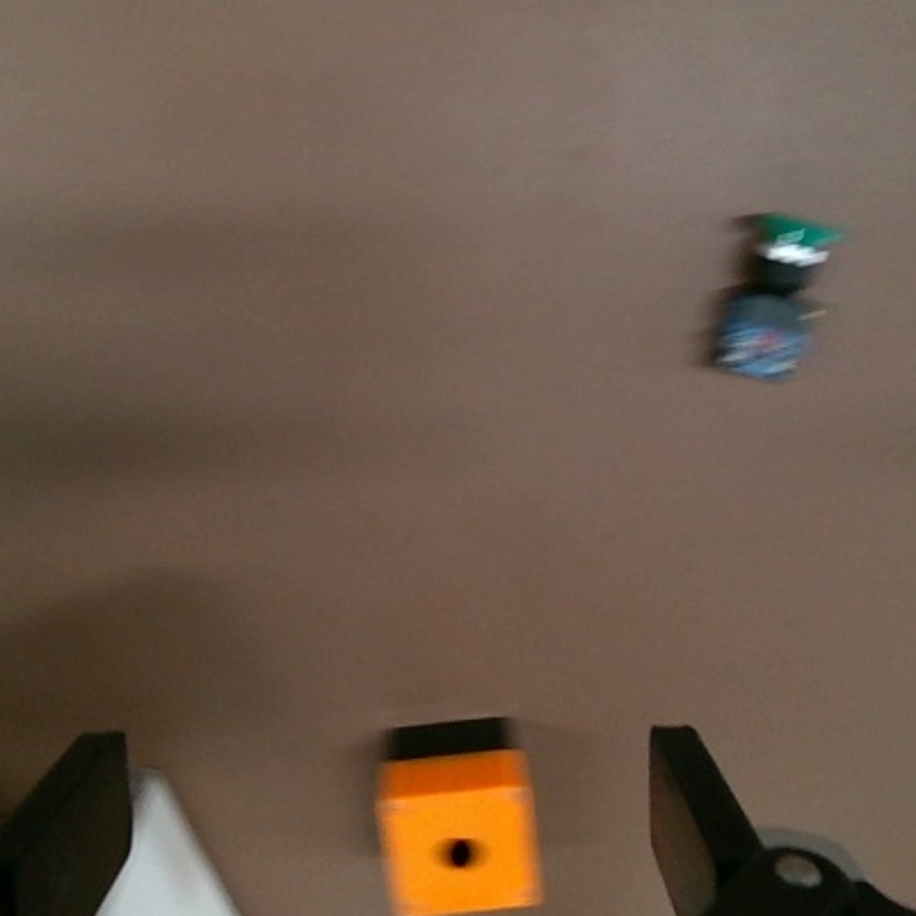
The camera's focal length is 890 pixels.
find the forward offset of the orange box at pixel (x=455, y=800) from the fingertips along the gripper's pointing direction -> 28 centimeters
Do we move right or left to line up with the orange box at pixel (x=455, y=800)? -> Right
